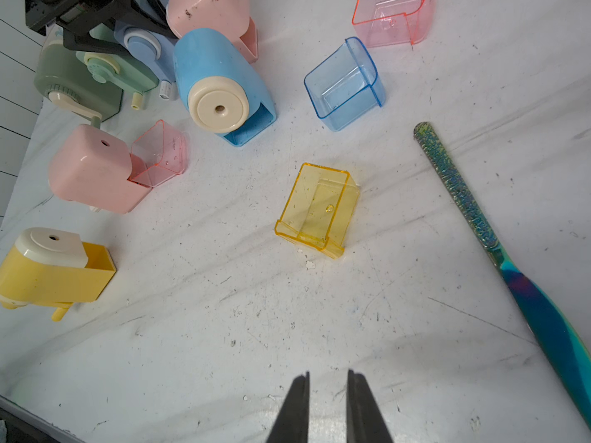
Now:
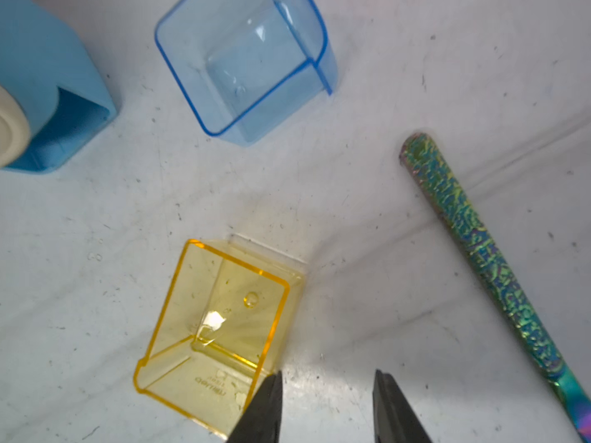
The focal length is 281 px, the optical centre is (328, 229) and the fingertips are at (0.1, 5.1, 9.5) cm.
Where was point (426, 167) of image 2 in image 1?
[425, 138]
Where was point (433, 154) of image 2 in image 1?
[429, 131]
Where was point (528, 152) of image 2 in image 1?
[486, 131]
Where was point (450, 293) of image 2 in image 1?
[435, 206]
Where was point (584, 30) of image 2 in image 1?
[520, 71]
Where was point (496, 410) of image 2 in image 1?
[458, 276]
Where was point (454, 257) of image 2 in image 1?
[439, 186]
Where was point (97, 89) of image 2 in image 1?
[271, 107]
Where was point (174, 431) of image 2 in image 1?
[269, 281]
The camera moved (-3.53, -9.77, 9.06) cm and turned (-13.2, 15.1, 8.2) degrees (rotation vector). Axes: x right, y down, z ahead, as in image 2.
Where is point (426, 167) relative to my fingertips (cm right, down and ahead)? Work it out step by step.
Same point in image 1: (425, 138)
Lens distortion: small
Without the rotation = (425, 138) rotated by (13.2, -15.1, -8.2) degrees = (334, 57)
Parallax in y = 57 - 167 = -110 px
Pixels from centre = 57 - 229 = -172 px
Depth = (focal length · move down - pixels from centre · move ahead) / parallax = (281 · (-9.77) - (-172) · 9.06) / (-110) = (-2745.37 - (-1558.32)) / (-110) = -1187.05 / (-110) = 10.8 cm
Right of the camera ≈ 3.8 cm
Down from the camera ≈ -2.2 cm
From the fingertips = (right, down, depth) - fingertips = (3.8, -2.2, 10.8) - (0.1, 5.1, 9.5) = (3.7, -7.3, 1.3) cm
Is that point where the fingertips would close? no
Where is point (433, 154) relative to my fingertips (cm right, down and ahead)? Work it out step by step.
Same point in image 1: (429, 131)
Lens distortion: small
Without the rotation = (429, 131) rotated by (13.2, -15.1, -8.2) degrees = (337, 49)
Parallax in y = 49 - 154 = -105 px
Pixels from centre = 49 - 229 = -180 px
Depth = (focal length · move down - pixels from centre · move ahead) / parallax = (281 · (-9.77) - (-180) · 9.06) / (-105) = (-2745.37 - (-1630.8)) / (-105) = -1114.57 / (-105) = 10.6 cm
Right of the camera ≈ 4.0 cm
Down from the camera ≈ -2.7 cm
From the fingertips = (right, down, depth) - fingertips = (4.0, -2.7, 10.6) - (0.1, 5.1, 9.5) = (3.9, -7.8, 1.1) cm
Is that point where the fingertips would close? no
